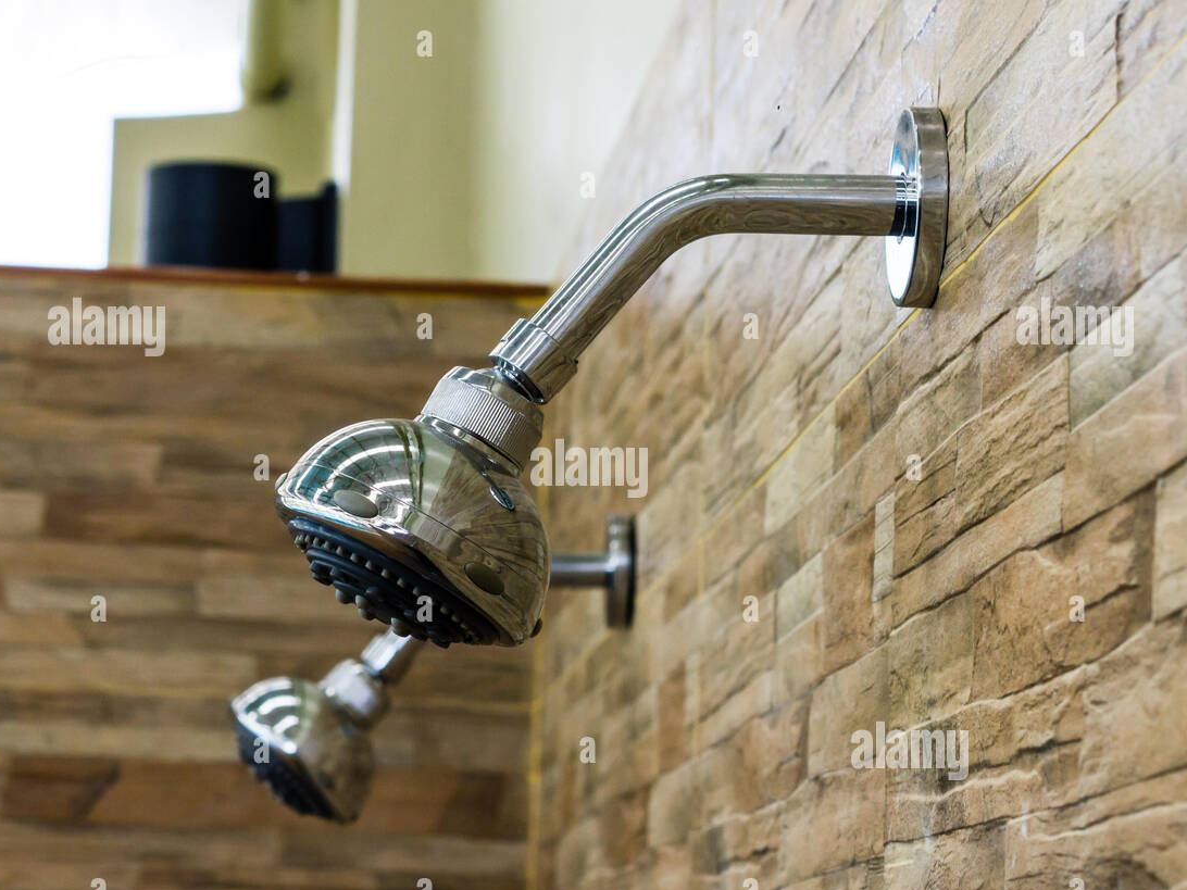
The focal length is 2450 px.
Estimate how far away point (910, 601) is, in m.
0.77
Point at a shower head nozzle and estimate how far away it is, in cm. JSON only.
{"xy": [428, 515], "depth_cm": 65.7}
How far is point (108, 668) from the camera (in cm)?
169.0
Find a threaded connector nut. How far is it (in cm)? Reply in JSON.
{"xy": [488, 412], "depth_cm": 69.1}
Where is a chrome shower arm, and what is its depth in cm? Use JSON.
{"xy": [746, 211], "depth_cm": 73.9}
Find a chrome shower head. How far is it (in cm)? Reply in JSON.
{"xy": [485, 424], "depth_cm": 68.9}
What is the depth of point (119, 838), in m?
1.67
